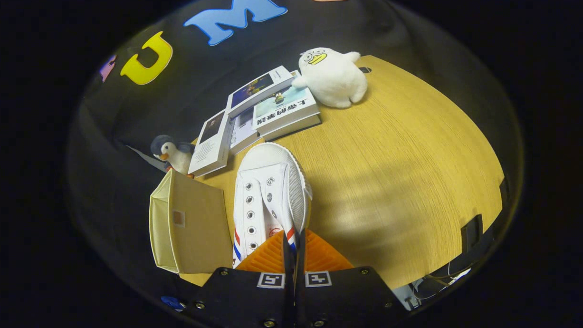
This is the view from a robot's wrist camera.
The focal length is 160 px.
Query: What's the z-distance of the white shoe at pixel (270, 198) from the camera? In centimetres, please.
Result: Approximately 14.7 cm.
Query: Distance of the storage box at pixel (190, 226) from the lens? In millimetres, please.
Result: The storage box at pixel (190, 226) sits about 244 mm away.
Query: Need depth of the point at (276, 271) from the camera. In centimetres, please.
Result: Looks like 7.5 cm.
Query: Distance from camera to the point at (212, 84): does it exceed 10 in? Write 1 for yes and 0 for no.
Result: 1
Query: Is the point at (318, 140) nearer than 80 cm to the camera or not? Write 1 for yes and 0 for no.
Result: 1
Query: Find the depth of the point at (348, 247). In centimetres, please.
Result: Roughly 21.5 cm from the viewpoint.
